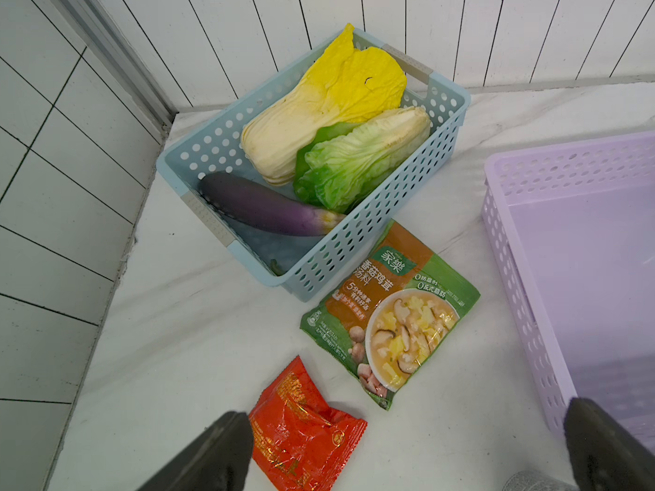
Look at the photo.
**Say the depth of the surface at 150,287. In centimeters, please. Roughly is fine. Digits only.**
40

**distance camera the surface at 534,252
In centimeters, please. Roughly is fine. Digits only.**
32

**How far away does the surface at 556,224 sit from the point where this was shot, in centimeters? Roughly is fine. Digits only.**
32

**Let me know the depth of the surface at 450,444. In centimeters, please. Roughly is fine. Digits only.**
27

**How far away does the surface at 320,253 sit from the point where this was shot, in centimeters? Roughly is fine. Digits only.**
30

**Looking at this photo, is the surface at 440,269 or the surface at 308,107 farther from where the picture was taken?**
surface at 308,107

